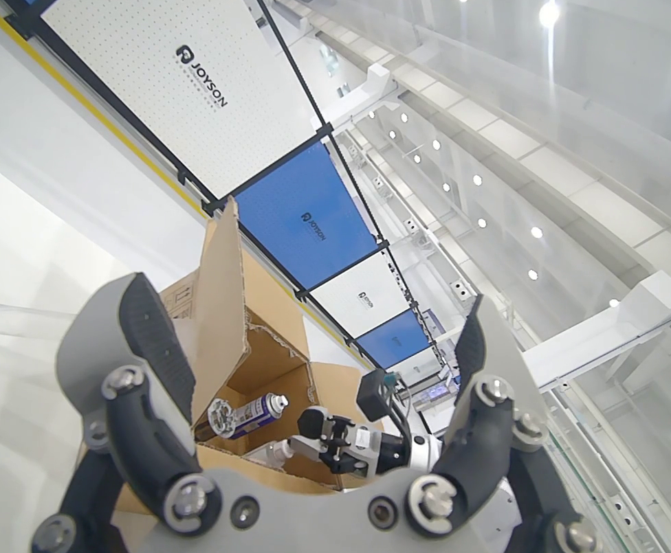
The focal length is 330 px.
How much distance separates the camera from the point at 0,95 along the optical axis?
1226 mm

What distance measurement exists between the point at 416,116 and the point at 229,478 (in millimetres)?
8374

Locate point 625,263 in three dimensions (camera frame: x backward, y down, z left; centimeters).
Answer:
(-494.8, -19.3, -430.9)

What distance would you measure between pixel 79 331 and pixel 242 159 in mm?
2632

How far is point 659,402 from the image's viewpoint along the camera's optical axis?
5.326 m

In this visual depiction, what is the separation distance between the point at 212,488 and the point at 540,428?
0.252 feet

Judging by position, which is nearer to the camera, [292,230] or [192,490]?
[192,490]

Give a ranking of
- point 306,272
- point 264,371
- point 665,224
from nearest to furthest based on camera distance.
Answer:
point 264,371
point 306,272
point 665,224

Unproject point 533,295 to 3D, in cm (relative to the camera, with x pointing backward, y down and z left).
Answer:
(-663.2, 38.3, -389.2)

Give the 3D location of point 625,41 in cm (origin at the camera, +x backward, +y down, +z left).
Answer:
(-369.6, -274.2, -338.2)

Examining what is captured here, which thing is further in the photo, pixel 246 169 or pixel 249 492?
pixel 246 169

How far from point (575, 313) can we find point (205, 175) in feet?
22.009

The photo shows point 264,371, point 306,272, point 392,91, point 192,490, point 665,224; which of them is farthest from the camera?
point 392,91

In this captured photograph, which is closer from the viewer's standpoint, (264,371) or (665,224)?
(264,371)

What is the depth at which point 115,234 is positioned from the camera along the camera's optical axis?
4.873 ft

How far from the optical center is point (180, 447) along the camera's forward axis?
0.236 feet

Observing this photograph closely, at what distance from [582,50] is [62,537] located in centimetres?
608.3

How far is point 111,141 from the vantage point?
1.836 m

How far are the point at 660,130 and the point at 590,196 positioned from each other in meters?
1.231

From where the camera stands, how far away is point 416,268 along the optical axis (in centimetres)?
716.9

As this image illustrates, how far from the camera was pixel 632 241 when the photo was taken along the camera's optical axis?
458.2cm

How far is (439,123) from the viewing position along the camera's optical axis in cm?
686.5

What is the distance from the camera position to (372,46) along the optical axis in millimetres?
7370
